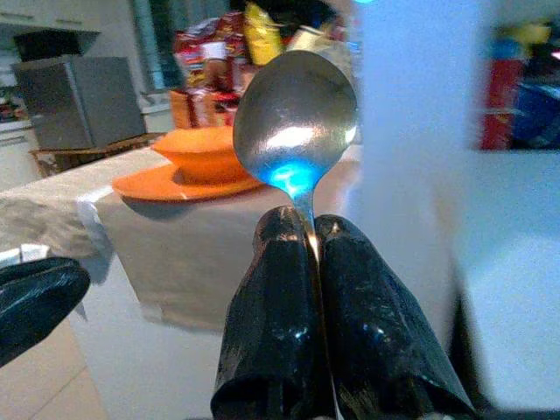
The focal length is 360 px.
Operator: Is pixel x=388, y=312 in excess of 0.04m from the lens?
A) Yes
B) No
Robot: A
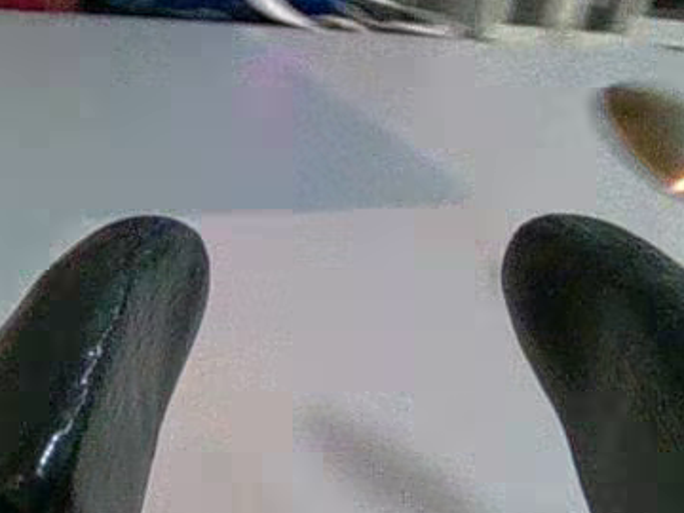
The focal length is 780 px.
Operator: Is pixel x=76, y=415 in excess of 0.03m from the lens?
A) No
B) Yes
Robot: B
